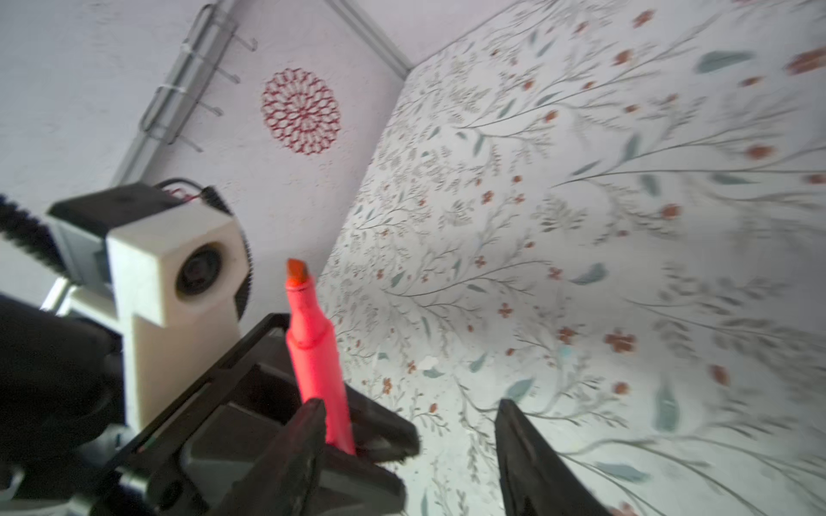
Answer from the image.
**Which way and how far, horizontally and vertically, to line the fingers up with the pink pen seen at column 311, row 334? No need to be exact. Answer in a sentence.**
In its own frame, the gripper should go toward the pink pen seen at column 311, row 334 by 3 cm to the left and 2 cm up.

**The pink pen seen at column 311, row 334 — how far ahead of the fingertips along the approach axis? No need to be exact. Answer in a sentence.**
For the fingertips to be even with the pink pen seen at column 311, row 334, the arm must advance 1 cm.

